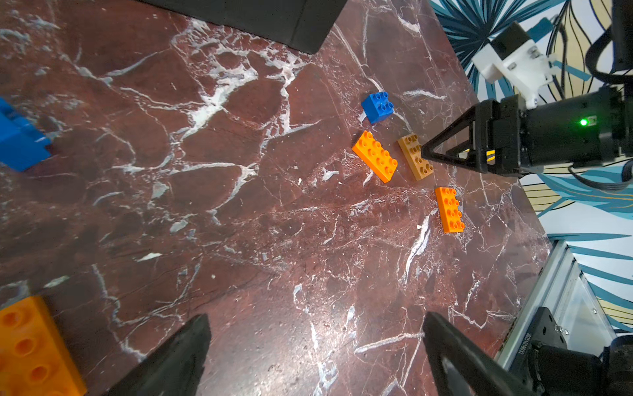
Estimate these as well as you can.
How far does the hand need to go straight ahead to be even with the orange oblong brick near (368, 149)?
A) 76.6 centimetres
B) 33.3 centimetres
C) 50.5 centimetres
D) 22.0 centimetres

D

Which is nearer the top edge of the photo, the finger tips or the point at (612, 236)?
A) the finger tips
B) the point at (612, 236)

B

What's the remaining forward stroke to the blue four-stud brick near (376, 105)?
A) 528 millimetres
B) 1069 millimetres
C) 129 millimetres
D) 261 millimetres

D

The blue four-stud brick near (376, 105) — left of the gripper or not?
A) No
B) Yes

A

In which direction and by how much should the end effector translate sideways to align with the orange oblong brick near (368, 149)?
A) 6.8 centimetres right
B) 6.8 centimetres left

A

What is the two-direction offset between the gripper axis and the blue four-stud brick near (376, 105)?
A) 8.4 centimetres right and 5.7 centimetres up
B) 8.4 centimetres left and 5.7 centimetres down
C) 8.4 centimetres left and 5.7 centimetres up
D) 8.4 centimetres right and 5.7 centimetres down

A

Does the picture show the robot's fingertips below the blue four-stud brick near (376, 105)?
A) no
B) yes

B

